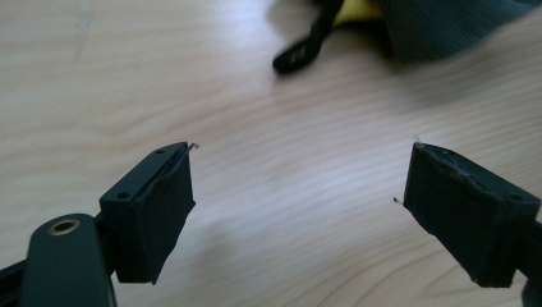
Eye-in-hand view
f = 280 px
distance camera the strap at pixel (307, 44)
17.6 cm
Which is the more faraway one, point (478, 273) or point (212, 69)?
point (212, 69)
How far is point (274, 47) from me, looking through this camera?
19.1 cm
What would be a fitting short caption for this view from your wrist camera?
Open gripper above a wood-grain surface
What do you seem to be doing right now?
The task isn't clear, but my gripper is open and not holding anything.
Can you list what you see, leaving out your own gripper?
Pale wood-grain surface, dark grey fabric-like item, something yellow, black strap-like piece
